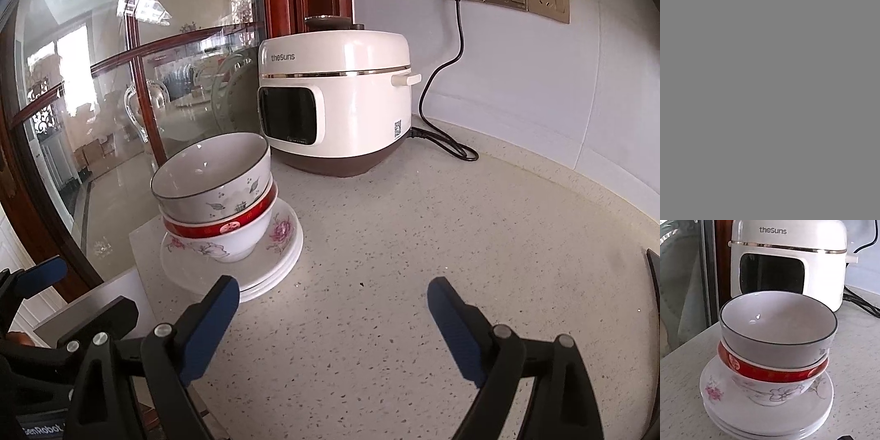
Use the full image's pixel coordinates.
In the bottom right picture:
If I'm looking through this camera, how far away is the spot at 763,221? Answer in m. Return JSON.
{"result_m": 0.319}

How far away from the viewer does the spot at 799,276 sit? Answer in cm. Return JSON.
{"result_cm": 34.6}

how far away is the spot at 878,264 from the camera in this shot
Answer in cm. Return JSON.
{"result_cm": 52.6}

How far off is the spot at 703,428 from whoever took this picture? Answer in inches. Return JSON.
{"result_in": 8.6}

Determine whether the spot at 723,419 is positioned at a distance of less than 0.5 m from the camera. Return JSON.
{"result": true}

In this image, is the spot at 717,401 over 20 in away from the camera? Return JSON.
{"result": false}

